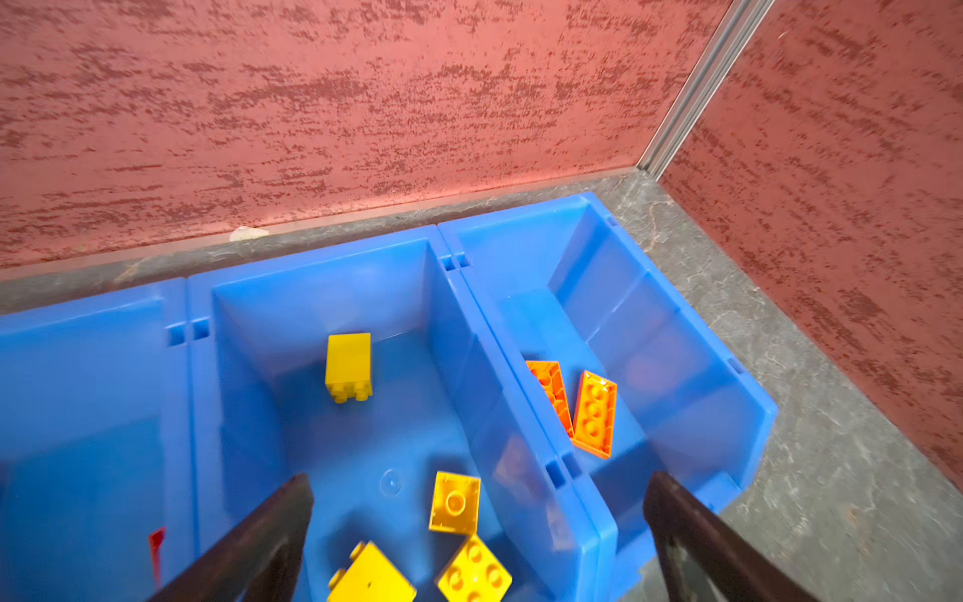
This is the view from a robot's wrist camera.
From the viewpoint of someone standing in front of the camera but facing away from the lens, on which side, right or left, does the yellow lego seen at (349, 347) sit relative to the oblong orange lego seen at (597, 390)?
left
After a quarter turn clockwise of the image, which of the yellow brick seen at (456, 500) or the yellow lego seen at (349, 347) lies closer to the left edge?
the yellow brick
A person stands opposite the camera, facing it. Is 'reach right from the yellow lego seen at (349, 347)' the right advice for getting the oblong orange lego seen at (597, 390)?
no
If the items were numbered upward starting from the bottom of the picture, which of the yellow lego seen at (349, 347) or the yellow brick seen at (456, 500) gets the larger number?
the yellow lego
